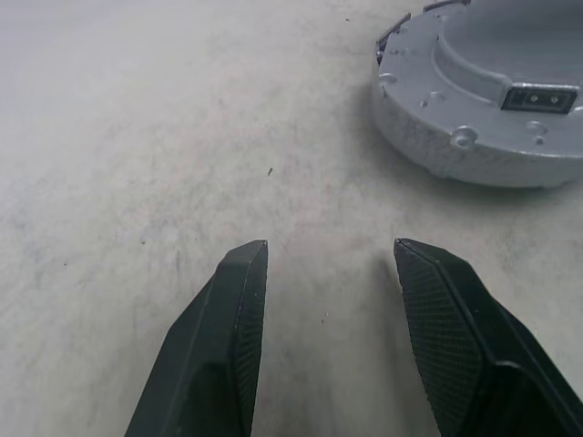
Question: Which of the point at (35, 243) or the point at (113, 166) is the shorter distance from the camera?
Options: the point at (113, 166) | the point at (35, 243)
Answer: the point at (35, 243)

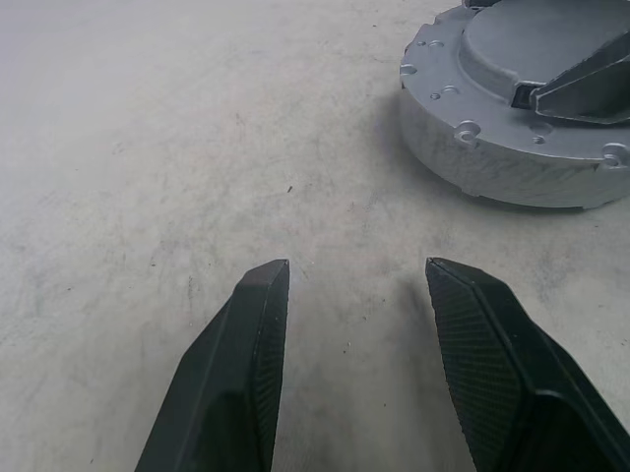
Question: Which of the point at (178, 399) or the point at (351, 341) is the shorter distance from the camera?
Options: the point at (351, 341) | the point at (178, 399)
Answer: the point at (178, 399)

